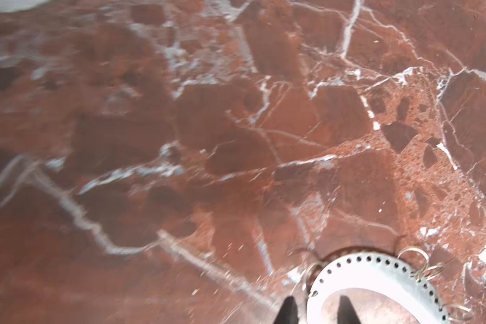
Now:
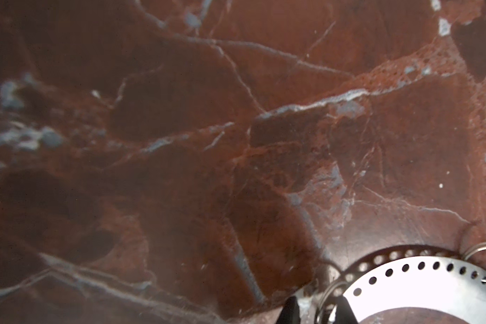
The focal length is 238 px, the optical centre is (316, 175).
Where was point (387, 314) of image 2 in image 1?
[348, 291]
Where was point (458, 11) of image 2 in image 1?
[383, 118]
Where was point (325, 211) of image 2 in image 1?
[311, 220]
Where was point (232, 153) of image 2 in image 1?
[263, 183]
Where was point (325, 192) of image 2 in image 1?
[312, 209]
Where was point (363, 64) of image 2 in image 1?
[334, 142]
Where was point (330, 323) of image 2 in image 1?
[312, 290]
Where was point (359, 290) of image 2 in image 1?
[330, 271]
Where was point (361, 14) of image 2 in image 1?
[333, 119]
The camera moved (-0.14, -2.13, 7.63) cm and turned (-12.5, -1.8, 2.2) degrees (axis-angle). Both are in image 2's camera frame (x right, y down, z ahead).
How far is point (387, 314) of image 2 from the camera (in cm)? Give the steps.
In image 1: (348, 291)
Lens distortion: small, but non-square pixels can throw off triangulation
Depth: about 11.5 cm
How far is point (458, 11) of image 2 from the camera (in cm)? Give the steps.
In image 1: (383, 118)
Lens distortion: small, but non-square pixels can throw off triangulation
Depth: about 9.7 cm
